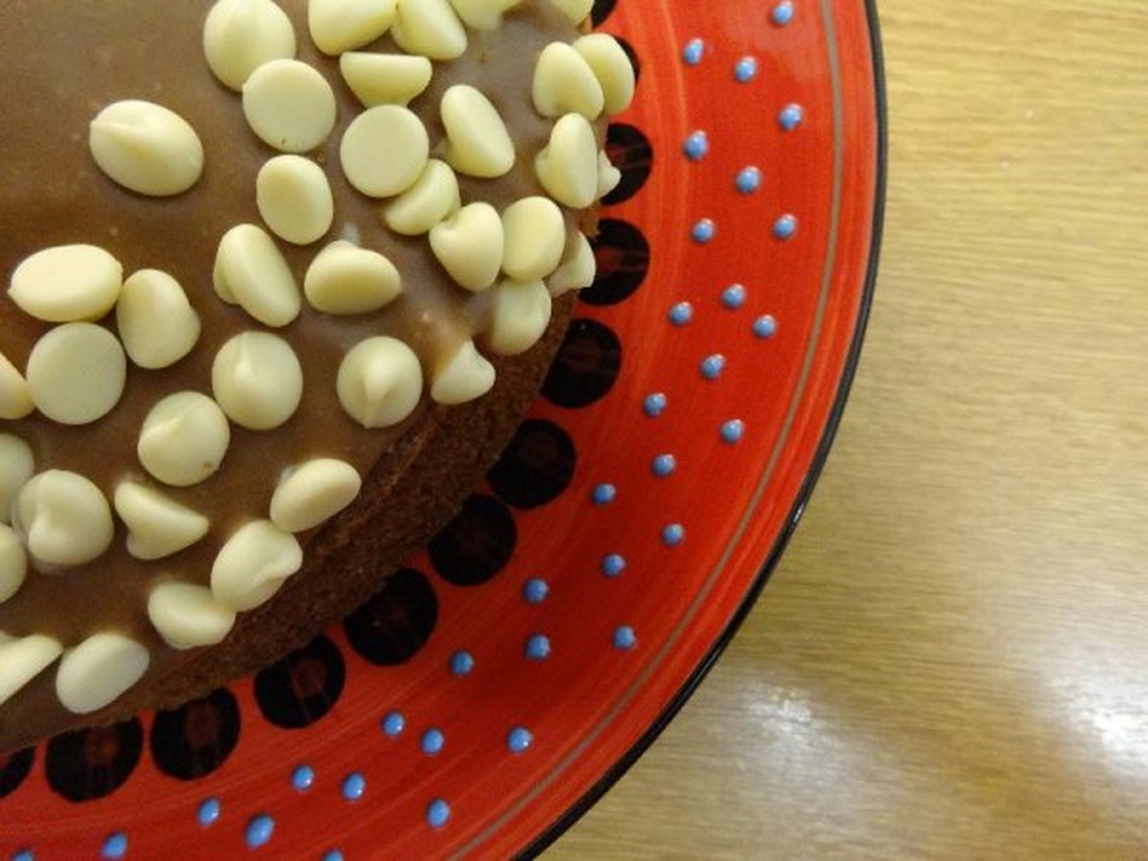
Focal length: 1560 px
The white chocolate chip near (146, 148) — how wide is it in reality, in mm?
11 mm
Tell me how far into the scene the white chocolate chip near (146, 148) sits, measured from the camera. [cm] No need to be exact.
14 cm
